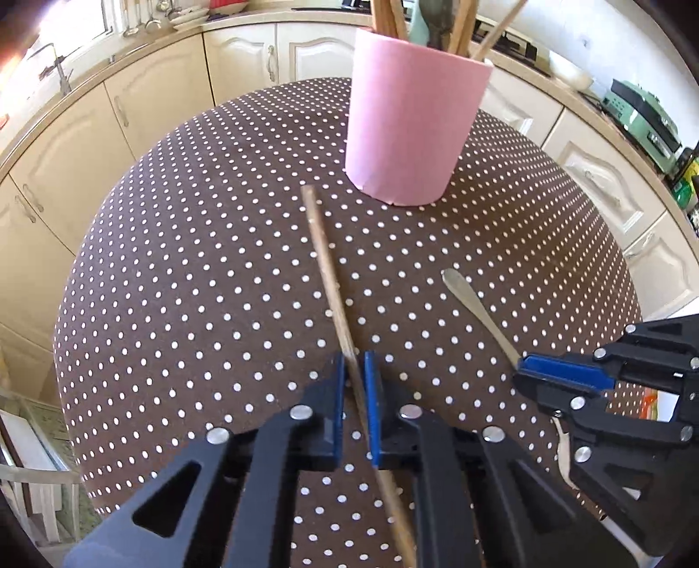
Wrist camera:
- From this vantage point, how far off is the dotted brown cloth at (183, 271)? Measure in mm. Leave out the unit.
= 135
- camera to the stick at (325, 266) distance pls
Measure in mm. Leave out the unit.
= 139
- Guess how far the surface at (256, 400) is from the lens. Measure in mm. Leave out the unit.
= 110
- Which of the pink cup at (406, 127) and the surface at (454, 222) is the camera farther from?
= surface at (454, 222)
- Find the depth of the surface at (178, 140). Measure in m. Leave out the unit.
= 0.196
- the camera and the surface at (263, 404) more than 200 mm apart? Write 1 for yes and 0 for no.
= 0
